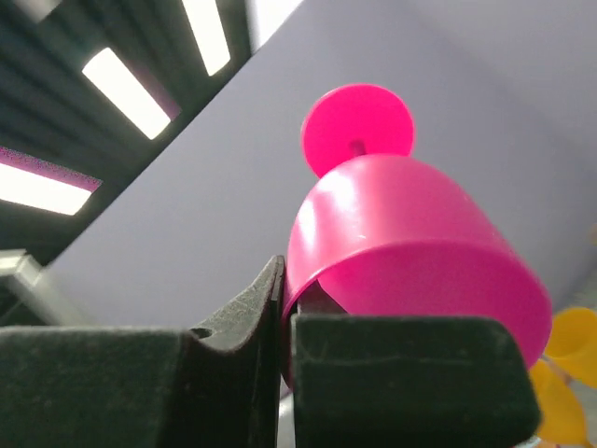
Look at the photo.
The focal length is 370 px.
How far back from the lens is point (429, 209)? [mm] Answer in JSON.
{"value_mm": 109}
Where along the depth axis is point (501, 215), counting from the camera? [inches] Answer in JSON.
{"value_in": 32.8}
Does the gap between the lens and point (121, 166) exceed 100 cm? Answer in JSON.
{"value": true}
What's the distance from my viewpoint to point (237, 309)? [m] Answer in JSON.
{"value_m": 0.090}
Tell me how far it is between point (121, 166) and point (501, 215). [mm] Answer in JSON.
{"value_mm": 2899}
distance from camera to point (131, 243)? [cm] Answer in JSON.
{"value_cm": 79.1}
